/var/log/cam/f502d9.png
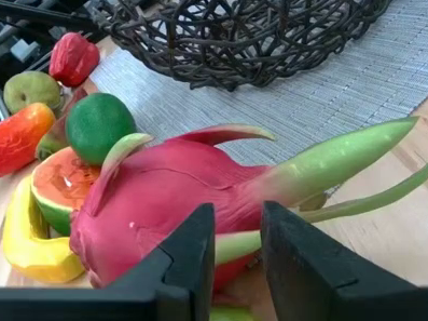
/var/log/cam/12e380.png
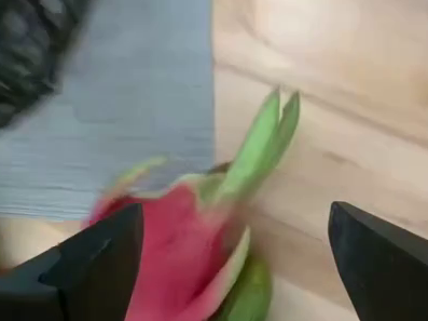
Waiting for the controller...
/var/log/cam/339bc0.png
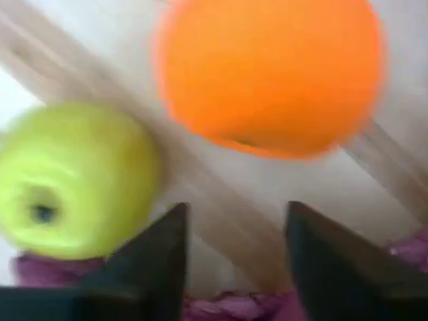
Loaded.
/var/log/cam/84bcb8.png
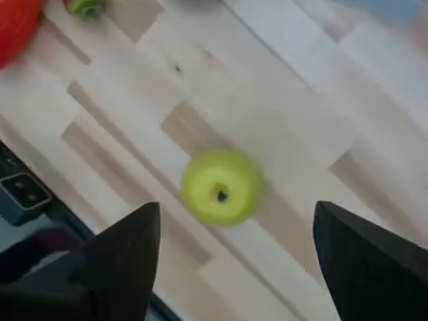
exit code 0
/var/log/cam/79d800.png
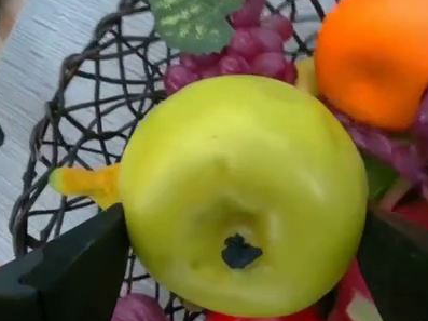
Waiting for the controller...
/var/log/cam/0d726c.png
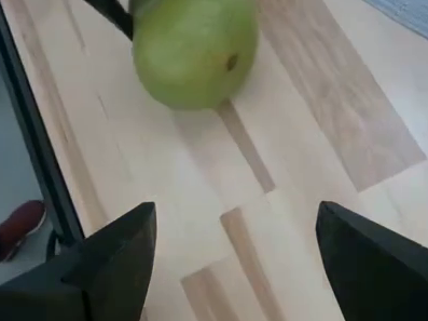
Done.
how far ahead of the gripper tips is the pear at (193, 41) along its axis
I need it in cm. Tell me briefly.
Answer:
Roughly 10.8 cm.
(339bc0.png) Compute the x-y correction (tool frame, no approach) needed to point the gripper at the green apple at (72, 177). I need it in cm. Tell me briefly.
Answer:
I'd say 5.9 cm left and 0.3 cm up.
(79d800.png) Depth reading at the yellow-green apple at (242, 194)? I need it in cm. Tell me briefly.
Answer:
The depth is 8.6 cm.
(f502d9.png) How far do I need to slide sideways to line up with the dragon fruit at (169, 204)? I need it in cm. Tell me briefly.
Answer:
2.6 cm left.
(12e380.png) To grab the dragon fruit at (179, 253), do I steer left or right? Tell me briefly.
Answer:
I'm going with left.
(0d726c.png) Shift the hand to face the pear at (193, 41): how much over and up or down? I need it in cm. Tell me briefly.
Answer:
Move 1.6 cm left and 4.7 cm up.
